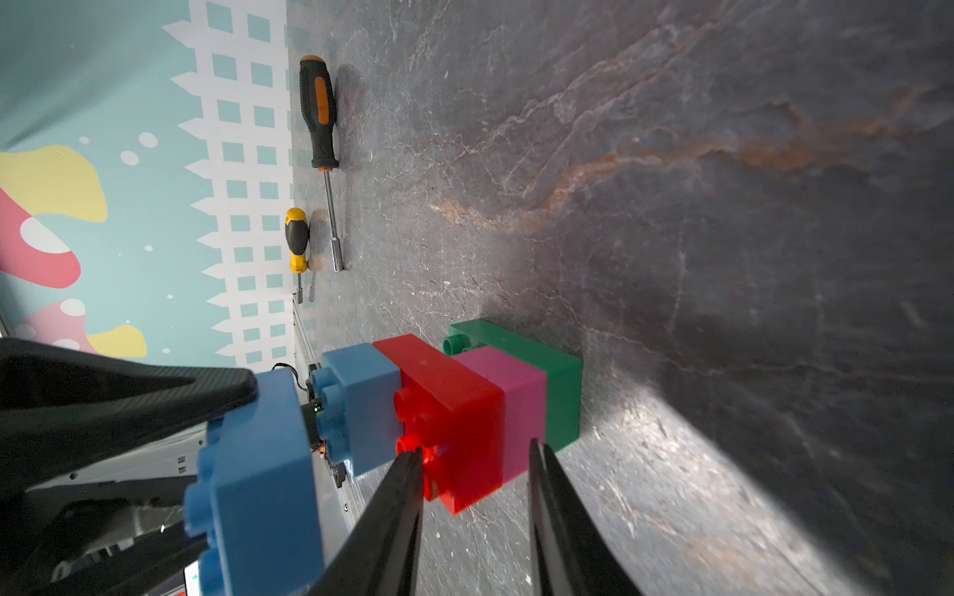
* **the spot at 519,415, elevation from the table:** 3.1 cm.
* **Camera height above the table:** 10.1 cm.
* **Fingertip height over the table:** 4.9 cm.
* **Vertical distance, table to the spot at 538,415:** 2.2 cm.
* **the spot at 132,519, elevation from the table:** 13.8 cm.
